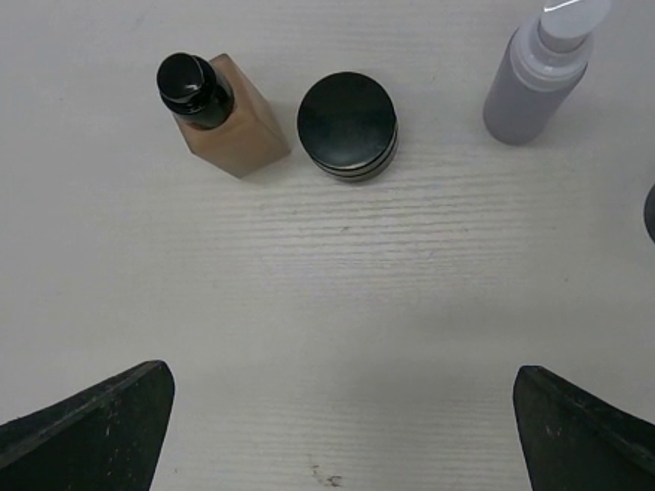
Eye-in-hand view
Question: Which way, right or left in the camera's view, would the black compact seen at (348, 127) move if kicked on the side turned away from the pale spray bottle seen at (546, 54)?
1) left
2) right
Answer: 2

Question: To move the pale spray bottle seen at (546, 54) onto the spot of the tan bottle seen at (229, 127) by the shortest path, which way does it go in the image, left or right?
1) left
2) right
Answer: 1

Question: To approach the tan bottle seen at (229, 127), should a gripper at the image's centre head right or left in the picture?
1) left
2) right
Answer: 1

